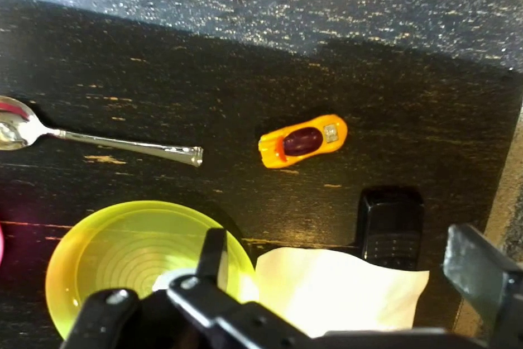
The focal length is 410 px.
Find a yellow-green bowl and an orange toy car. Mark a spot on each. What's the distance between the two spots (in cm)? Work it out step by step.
Yellow-green bowl: at (136, 241), depth ≈ 36.6 cm
Orange toy car: at (307, 139), depth ≈ 32.8 cm
Offset in the image plane ≈ 17.2 cm
Depth offset = 36.6 - 32.8 = 3.8 cm
Total distance = √(offset in the image plane² + depth offset²) = √(17.2² + 3.8²) = 17.6 cm
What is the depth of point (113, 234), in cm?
36.2
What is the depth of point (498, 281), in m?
0.127
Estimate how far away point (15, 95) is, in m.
0.324
